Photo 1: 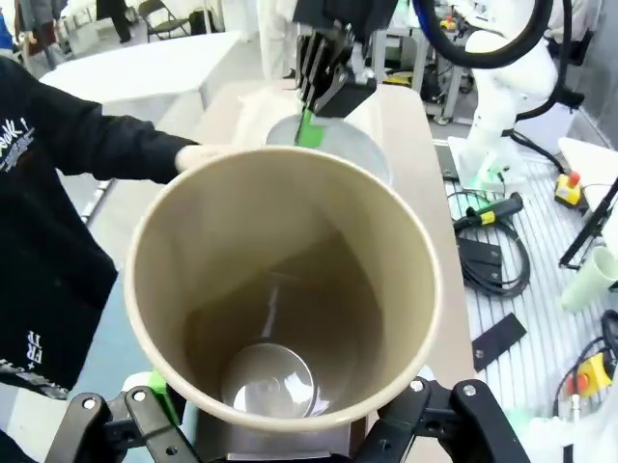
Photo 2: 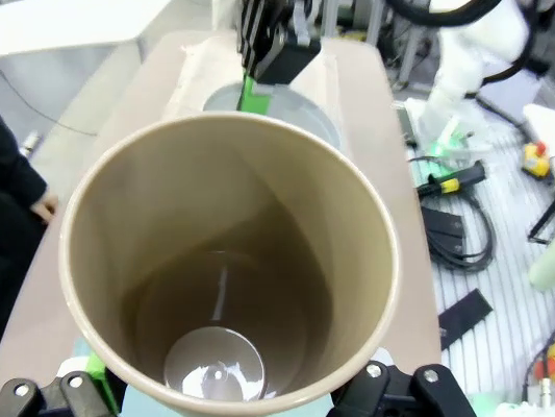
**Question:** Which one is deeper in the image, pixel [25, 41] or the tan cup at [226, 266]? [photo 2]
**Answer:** Pixel [25, 41] lies farther out.

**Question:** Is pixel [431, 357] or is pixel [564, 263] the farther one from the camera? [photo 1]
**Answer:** Pixel [564, 263].

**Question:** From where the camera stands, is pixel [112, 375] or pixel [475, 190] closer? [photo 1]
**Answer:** Pixel [112, 375], by the look of it.

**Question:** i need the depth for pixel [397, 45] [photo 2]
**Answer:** Approximately 230.2 centimetres.

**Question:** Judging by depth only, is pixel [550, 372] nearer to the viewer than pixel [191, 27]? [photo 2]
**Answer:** yes

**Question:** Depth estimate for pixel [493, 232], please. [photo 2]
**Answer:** Its depth is about 75.9 centimetres.

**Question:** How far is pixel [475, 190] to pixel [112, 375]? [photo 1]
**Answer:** Straight line: 94.2 centimetres.

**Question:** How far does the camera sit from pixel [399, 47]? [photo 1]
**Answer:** The camera is 228.1 centimetres from pixel [399, 47].

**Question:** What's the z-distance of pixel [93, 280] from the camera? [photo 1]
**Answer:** The camera is 55.8 centimetres from pixel [93, 280].

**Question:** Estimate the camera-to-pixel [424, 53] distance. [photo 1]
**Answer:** 197.6 centimetres or so.

